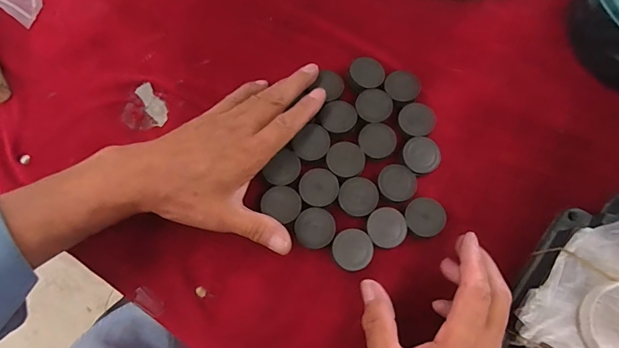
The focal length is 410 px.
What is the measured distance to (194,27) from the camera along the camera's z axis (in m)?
0.406

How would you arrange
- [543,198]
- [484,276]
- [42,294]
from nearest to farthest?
[484,276]
[543,198]
[42,294]

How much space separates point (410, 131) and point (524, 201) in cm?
11.6

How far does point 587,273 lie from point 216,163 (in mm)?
290

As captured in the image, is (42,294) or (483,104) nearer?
(483,104)

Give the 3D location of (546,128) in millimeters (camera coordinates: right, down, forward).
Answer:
(220, -42, 377)

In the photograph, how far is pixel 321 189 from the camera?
34.0cm

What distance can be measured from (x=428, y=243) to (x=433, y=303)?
46mm

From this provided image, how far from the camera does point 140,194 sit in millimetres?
298

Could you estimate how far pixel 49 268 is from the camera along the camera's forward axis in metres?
0.990

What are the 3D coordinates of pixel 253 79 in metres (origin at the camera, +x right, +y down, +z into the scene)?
(-0.053, -0.089, 0.384)

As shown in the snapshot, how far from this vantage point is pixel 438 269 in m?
0.325

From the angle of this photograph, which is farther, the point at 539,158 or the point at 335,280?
the point at 539,158

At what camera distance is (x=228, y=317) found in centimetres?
31.9

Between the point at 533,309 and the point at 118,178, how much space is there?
1.038 ft

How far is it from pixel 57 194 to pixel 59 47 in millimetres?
190

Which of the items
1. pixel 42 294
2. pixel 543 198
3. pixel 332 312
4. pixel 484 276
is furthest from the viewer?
pixel 42 294

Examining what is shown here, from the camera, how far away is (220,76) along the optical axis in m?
0.389

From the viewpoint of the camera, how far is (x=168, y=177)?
0.304 metres

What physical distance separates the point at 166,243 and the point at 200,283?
4.3 cm

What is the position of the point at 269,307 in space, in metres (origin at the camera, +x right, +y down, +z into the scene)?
(-0.031, 0.105, 0.319)

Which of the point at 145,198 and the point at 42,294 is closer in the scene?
the point at 145,198

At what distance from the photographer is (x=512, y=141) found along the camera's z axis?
1.223 feet
